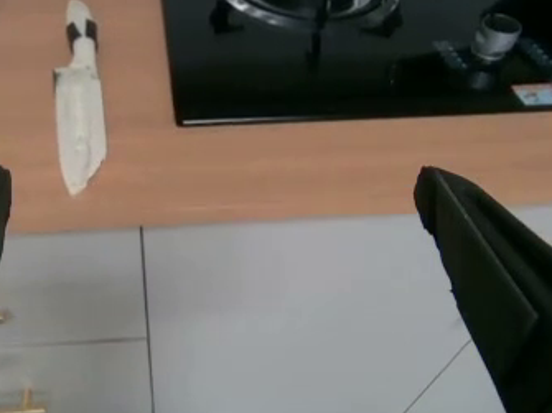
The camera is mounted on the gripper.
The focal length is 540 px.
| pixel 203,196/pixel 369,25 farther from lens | pixel 369,25 |
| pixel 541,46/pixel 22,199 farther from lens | pixel 541,46 |
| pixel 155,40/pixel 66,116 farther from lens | pixel 155,40 |
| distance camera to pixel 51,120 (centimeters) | 45.2 |
